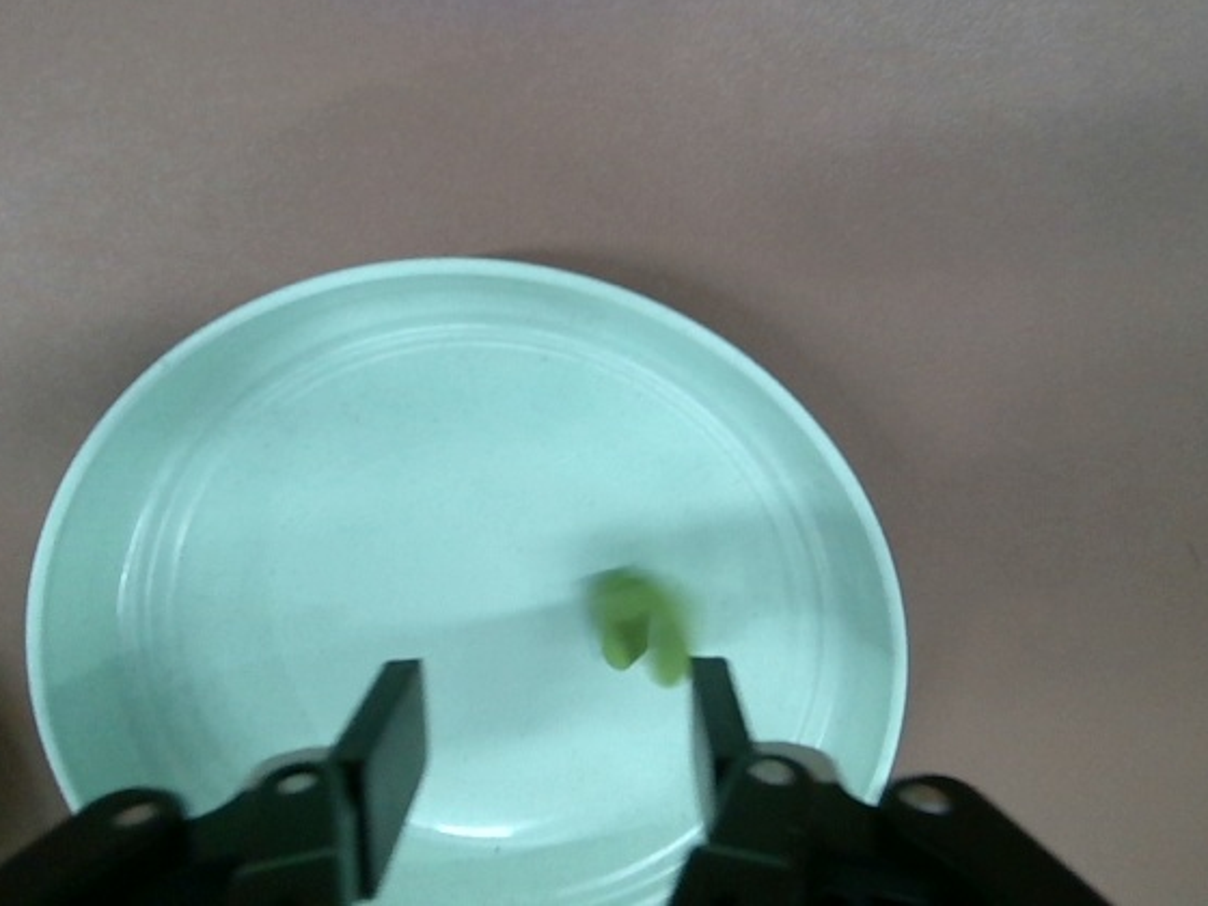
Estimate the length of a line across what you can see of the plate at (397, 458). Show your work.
Actual span: about 19.0 cm
Opposite edges: (33, 582), (894, 582)
Span in pixels = 894 - 33 = 861 px
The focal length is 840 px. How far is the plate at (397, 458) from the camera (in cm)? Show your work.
Distance = focal length * actual span / span in pixels = 840 * 19.0 / 861 = 18.5 cm
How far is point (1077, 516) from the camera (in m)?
0.215
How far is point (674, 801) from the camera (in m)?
0.221
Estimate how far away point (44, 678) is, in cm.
18.8
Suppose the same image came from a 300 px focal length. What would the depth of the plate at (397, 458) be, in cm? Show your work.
Distance = focal length * actual span / span in pixels = 300 * 19.0 / 861 = 6.6 cm
